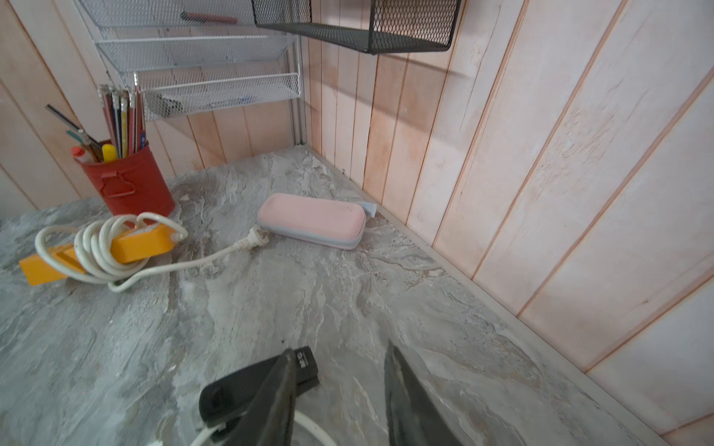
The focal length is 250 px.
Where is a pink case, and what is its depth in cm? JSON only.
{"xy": [325, 222], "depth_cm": 38.9}
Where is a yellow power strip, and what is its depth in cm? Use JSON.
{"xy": [135, 245], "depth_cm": 32.4}
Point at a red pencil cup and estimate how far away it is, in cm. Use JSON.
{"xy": [130, 184], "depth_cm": 38.7}
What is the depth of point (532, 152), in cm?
27.3
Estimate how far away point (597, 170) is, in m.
0.23
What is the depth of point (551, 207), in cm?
27.3
